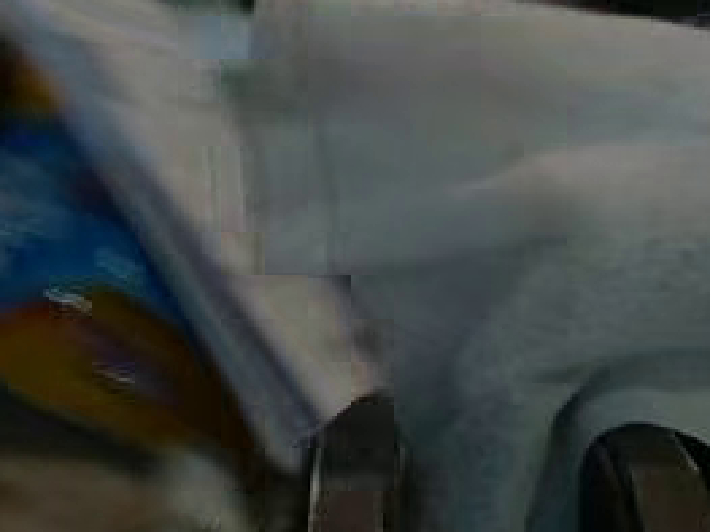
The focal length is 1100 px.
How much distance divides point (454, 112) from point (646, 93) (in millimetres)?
19

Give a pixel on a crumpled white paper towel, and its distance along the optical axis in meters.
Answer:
(611, 209), 0.097 meters

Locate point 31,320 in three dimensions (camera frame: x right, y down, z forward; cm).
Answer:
(-6.9, 1.2, 23.7)

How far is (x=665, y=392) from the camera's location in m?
0.099

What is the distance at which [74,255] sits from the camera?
237 mm

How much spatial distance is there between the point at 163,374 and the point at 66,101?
6.7cm

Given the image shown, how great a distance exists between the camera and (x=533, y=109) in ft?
0.343

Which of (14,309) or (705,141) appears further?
(14,309)

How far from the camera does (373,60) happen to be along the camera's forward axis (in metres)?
0.106

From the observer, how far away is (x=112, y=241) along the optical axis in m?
0.236

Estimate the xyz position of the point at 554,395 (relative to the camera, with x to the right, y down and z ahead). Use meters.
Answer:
(0.018, 0.012, 0.098)

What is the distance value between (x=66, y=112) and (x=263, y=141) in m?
0.154

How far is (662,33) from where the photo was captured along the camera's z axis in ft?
0.366

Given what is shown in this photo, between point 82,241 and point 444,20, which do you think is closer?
point 444,20

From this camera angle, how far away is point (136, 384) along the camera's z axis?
0.237m

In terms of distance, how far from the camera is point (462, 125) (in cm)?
10.4
